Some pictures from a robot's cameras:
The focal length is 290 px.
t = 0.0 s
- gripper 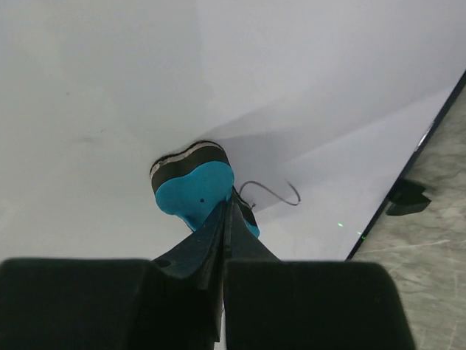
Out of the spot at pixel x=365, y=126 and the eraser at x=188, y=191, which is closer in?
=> the eraser at x=188, y=191
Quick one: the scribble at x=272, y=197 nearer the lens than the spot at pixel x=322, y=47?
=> no
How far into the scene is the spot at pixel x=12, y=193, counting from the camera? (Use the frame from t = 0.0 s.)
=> 16 centimetres
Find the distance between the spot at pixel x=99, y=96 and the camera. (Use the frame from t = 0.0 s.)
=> 13 centimetres
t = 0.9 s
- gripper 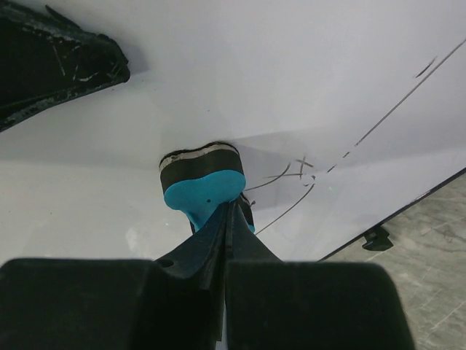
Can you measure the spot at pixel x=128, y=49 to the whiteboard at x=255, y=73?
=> 5 centimetres
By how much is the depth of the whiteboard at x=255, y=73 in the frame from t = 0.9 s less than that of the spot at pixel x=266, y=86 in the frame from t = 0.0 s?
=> 4 centimetres
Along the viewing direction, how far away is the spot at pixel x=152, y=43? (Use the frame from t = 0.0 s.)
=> 13 centimetres
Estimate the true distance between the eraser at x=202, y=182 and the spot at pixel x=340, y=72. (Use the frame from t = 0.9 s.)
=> 8 centimetres
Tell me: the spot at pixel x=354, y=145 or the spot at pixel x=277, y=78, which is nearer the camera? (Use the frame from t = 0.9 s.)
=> the spot at pixel x=277, y=78
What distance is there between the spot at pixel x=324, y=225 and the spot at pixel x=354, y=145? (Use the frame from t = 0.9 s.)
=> 11 centimetres
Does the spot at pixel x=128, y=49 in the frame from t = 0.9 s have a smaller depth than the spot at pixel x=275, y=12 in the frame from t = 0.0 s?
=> yes
